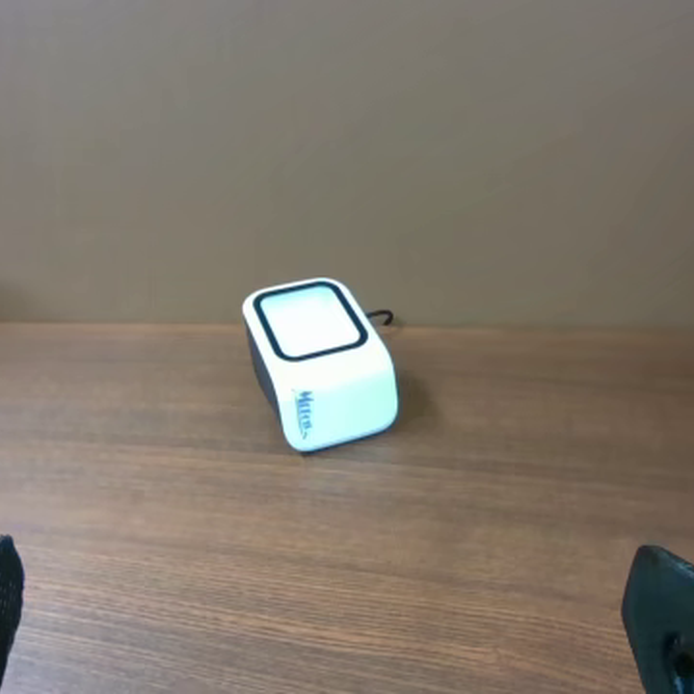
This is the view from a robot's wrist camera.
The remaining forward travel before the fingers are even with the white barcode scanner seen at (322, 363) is 13in.
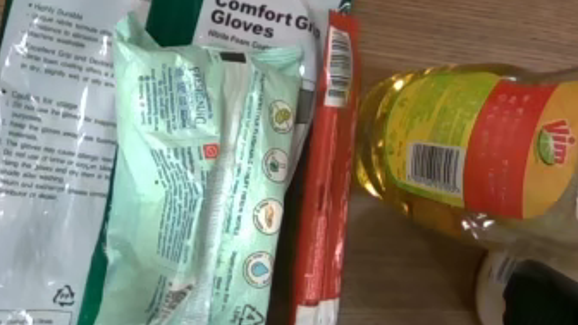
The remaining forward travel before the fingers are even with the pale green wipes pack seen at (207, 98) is 4in.
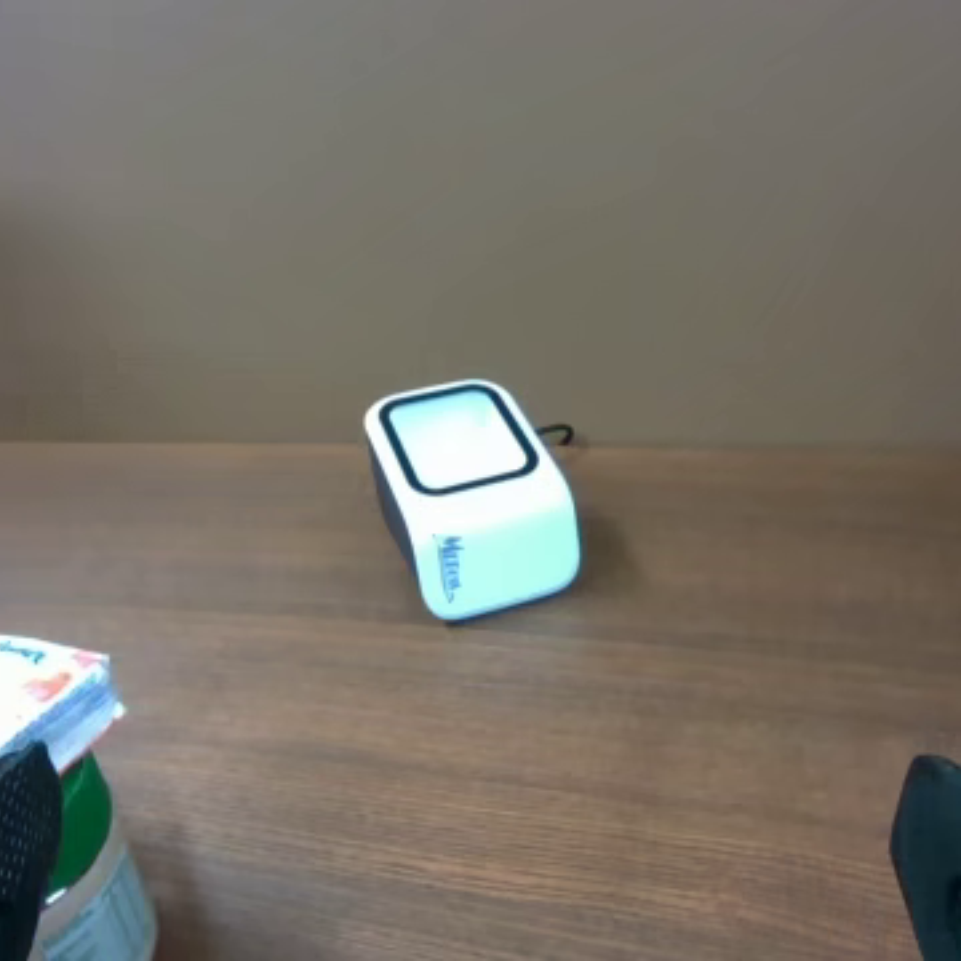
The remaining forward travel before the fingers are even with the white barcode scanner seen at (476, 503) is 13in.
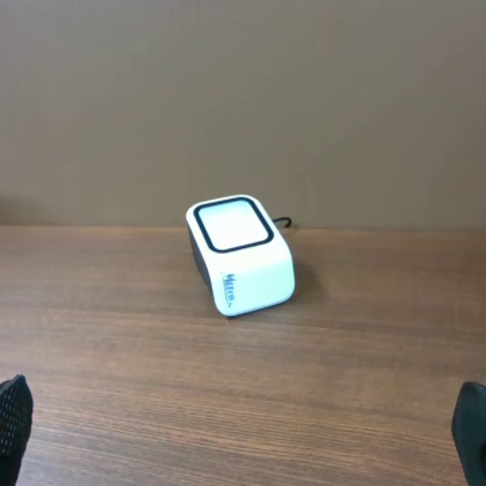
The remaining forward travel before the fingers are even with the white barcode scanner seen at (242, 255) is 13in.
